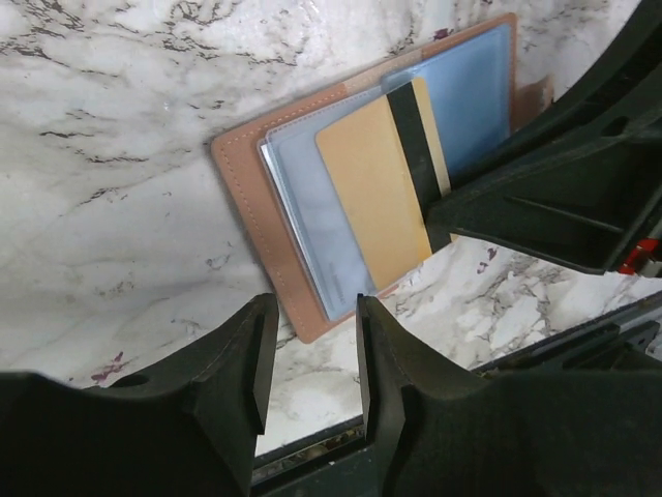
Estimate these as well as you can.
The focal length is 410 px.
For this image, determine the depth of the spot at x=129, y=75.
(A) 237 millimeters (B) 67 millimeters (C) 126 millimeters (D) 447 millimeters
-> C
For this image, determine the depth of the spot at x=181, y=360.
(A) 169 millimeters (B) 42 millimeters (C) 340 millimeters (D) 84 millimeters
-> D
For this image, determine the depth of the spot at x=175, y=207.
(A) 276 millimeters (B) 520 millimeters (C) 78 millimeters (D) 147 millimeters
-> D
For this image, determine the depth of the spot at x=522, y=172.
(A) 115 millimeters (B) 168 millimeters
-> B
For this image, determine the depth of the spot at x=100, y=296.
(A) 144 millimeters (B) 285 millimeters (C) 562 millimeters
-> A
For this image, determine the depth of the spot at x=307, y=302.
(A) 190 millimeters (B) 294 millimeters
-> A
